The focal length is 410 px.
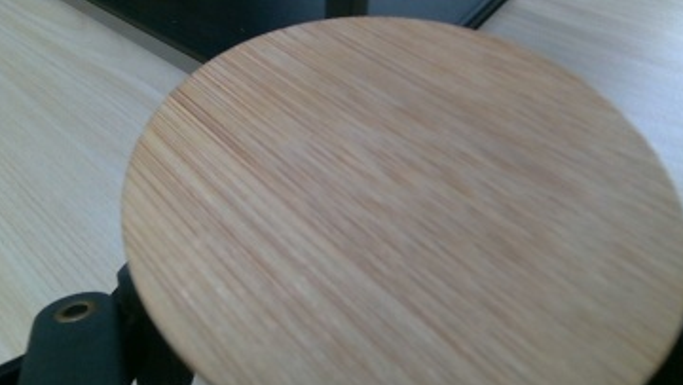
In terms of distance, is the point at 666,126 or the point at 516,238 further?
the point at 666,126

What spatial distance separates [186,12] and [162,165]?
0.624 feet

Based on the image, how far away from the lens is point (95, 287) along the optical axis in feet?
0.442

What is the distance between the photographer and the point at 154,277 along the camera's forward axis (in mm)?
60

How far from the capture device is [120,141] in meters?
0.176

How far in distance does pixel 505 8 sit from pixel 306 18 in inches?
4.94

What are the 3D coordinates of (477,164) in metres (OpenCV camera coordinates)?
(0.023, -0.005, 0.072)

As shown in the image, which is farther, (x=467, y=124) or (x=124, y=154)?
(x=124, y=154)

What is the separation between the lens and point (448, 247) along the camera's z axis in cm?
6.3

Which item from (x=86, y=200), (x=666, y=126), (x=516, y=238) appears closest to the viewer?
(x=516, y=238)

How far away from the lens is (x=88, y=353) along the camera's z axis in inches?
2.41

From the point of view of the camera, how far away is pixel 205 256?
62mm

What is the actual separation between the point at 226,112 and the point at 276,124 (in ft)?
0.034

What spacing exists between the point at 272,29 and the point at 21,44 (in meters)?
0.139

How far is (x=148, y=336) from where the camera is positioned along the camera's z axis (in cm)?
7.6

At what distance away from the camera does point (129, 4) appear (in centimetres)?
23.0

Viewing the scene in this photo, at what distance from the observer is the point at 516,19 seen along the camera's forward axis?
0.816ft

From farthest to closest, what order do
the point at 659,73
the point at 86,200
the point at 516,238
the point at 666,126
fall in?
the point at 659,73 > the point at 666,126 > the point at 86,200 > the point at 516,238

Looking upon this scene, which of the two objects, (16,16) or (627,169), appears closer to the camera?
(627,169)

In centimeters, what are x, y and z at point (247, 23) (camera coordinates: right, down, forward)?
(-5.0, -9.1, 21.9)

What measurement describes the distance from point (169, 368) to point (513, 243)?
6.7 centimetres

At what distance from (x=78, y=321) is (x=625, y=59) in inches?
10.69

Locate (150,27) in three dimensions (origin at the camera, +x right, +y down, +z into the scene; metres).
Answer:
(-0.100, -0.087, 0.213)
